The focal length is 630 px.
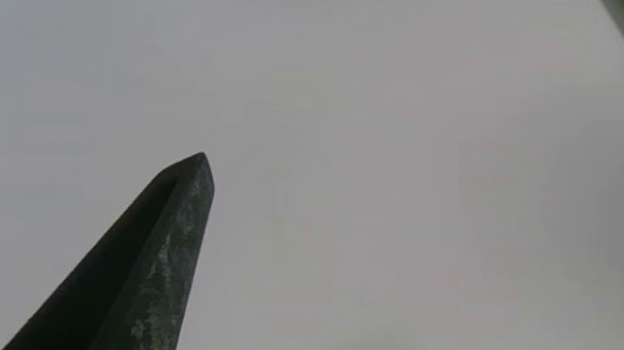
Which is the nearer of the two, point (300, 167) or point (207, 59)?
point (300, 167)

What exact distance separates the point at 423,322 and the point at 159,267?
17.3 centimetres

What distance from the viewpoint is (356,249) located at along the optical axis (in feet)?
0.908

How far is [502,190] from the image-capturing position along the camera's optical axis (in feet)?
0.925

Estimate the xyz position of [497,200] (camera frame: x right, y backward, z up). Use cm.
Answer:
(8.5, -27.9, -1.2)

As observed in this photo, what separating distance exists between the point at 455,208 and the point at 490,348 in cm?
6.9

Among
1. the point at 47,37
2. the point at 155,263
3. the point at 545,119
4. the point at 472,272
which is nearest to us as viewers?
the point at 155,263

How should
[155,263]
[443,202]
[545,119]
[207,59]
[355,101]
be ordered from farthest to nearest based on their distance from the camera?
[207,59], [355,101], [545,119], [443,202], [155,263]

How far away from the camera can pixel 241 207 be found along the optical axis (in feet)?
0.991

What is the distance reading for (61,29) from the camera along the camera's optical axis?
0.415 metres

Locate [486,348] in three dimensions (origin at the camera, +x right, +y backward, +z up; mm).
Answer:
(69, -238, -68)

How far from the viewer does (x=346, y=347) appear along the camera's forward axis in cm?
24.9

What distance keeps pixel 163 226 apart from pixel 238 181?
21.1 cm

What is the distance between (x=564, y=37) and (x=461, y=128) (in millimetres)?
90

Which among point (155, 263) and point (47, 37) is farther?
point (47, 37)

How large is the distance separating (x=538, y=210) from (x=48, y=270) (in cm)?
22.4

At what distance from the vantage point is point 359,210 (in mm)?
289

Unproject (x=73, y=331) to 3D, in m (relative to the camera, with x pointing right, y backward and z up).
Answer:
(-0.030, -0.083, -0.020)

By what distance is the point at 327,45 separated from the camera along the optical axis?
1.197 feet

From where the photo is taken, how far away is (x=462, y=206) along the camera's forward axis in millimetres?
281

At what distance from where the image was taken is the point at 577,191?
0.275 m

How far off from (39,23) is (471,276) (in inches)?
12.63
